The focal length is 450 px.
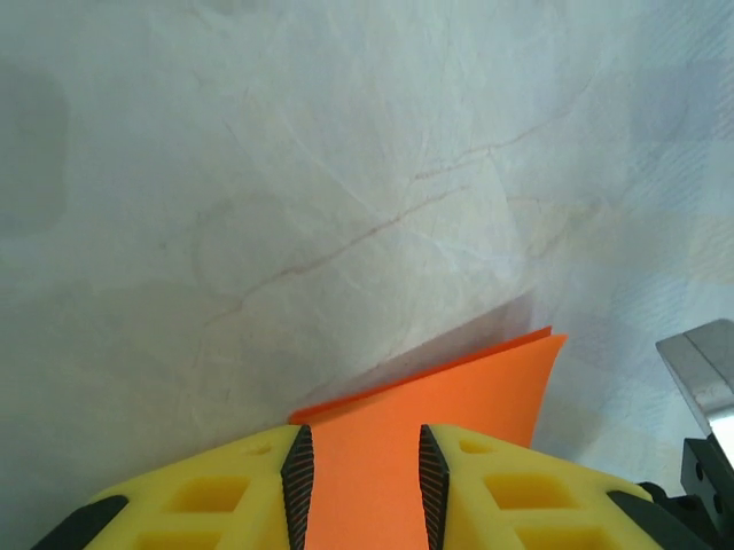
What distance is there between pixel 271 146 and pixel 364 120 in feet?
0.071

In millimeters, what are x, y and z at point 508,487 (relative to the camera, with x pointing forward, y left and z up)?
(71, -23, -33)

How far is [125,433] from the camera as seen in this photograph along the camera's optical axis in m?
0.070

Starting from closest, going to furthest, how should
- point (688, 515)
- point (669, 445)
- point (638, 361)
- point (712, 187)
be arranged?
point (688, 515) → point (638, 361) → point (712, 187) → point (669, 445)

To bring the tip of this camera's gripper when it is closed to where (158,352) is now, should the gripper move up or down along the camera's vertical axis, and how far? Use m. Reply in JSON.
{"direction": "up", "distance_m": 0.023}

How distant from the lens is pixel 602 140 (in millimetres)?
162

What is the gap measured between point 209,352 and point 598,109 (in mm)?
151

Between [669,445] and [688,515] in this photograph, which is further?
[669,445]

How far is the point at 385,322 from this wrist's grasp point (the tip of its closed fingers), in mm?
28

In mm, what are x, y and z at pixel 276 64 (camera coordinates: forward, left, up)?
(74, 14, 35)

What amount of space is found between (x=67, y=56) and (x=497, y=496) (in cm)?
8.6

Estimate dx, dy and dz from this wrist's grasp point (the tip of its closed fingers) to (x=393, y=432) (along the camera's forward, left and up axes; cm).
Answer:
(2.4, -0.8, -0.5)

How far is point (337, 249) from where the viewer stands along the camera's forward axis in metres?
0.091

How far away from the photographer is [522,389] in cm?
16.0

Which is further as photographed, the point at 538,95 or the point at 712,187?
the point at 712,187

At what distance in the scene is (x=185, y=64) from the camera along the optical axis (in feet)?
0.214

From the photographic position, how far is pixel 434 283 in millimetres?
114

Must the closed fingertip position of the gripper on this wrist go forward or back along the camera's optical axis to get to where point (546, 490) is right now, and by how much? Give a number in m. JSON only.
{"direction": "back", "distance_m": 0.024}

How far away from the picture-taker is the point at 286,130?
0.078 meters

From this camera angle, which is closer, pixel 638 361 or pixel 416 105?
pixel 416 105

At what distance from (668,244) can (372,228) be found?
22.1 centimetres

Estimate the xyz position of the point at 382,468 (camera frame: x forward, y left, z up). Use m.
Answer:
(0.117, -0.006, -0.050)

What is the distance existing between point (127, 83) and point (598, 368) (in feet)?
0.709

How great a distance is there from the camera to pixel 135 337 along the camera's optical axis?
0.224ft

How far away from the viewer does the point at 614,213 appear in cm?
18.3

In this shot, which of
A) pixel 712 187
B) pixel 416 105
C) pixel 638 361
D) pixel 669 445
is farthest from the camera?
pixel 669 445
